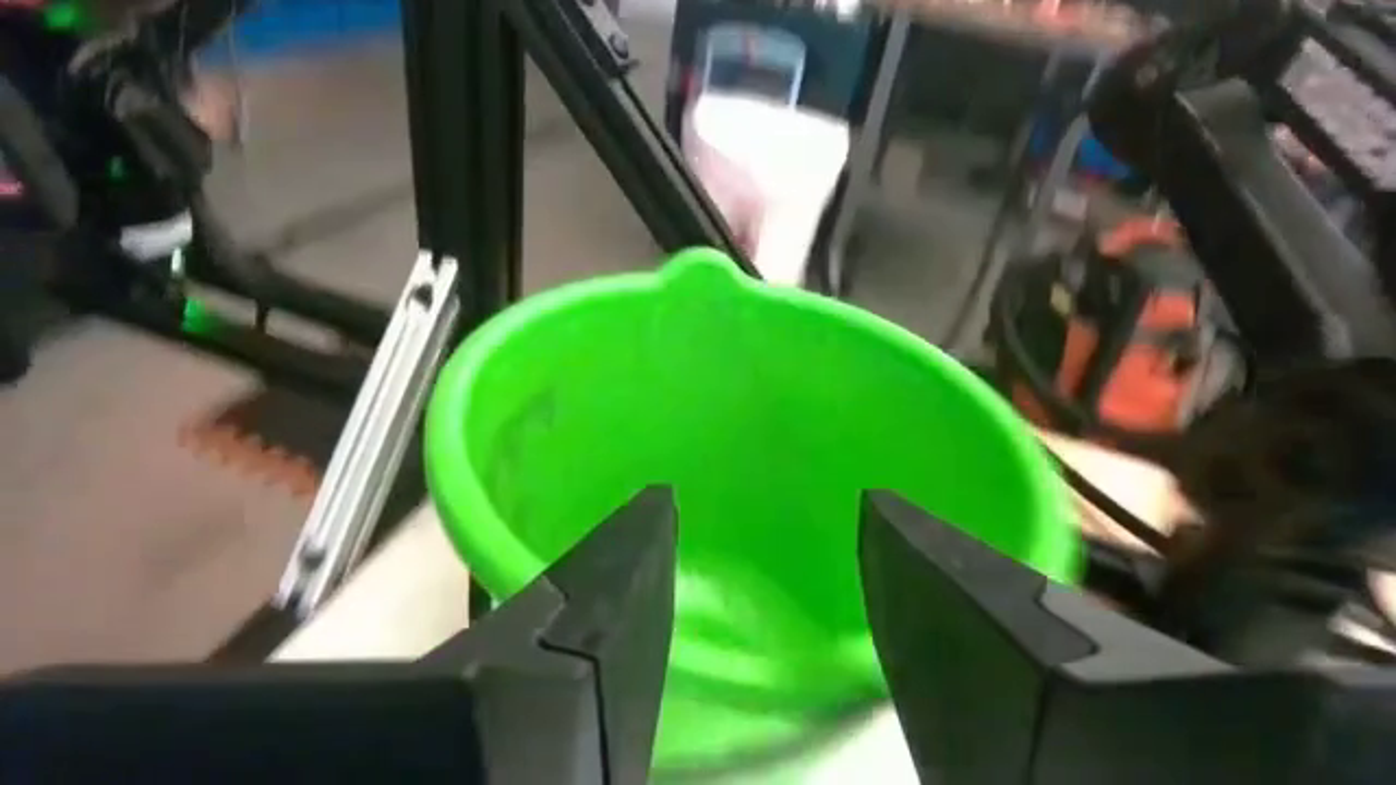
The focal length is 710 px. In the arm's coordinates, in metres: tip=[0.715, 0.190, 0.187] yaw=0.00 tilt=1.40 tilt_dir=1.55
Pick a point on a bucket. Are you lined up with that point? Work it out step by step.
Bucket: pixel (720, 480)
Spot straight below the gripper: (734, 658)
Gap right in the picture ≈ 0.010 m
Gap up in the picture ≈ 0.133 m
Picture right, in the arm's axes = (cos(yaw), sin(yaw)) = (cos(0.00), sin(0.00)) = (1.000, 0.000)
Picture up, in the arm's axes = (-sin(yaw), cos(yaw)) = (0.000, 1.000)
Move = gap right × picture right + gap up × picture up = 0.010 × (1.000, 0.000) + 0.133 × (0.000, 1.000) = (0.010, 0.133) m
Target = tip + move = (0.715, 0.190) + (0.010, 0.133) = (0.725, 0.323) m
Distance to move = √(0.010² + 0.133²) = 0.133 m
Lined up (within 0.02 m)? 0.133 ≥ 0.02, so no
